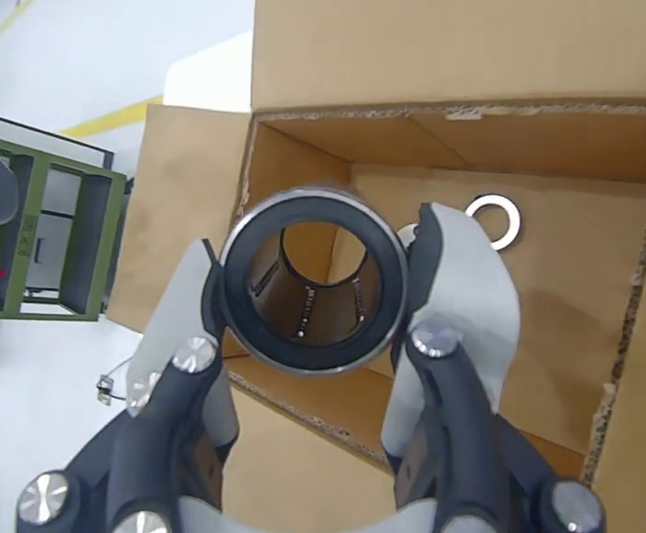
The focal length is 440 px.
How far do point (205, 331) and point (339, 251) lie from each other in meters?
0.417

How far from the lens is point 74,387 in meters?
2.077

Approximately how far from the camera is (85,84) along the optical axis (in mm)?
2438

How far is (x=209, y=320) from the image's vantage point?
10.1 cm

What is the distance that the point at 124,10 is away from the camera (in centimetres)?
226.7

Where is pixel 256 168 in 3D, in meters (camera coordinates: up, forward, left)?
(0.089, 0.394, 0.065)

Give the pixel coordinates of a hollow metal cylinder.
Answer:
(310, 279)

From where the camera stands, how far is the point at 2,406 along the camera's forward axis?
2.575 m

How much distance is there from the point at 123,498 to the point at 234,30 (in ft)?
6.289

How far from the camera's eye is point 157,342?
0.308 ft

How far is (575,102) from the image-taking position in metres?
0.214

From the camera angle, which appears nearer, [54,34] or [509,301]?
[509,301]

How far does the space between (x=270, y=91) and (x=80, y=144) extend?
187.9cm

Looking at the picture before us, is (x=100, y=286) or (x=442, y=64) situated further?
(x=100, y=286)

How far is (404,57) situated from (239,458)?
32.0cm

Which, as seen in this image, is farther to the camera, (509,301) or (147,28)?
(147,28)

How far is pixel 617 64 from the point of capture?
199 millimetres

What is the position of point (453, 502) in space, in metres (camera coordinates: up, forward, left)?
(-0.034, 0.063, -0.018)
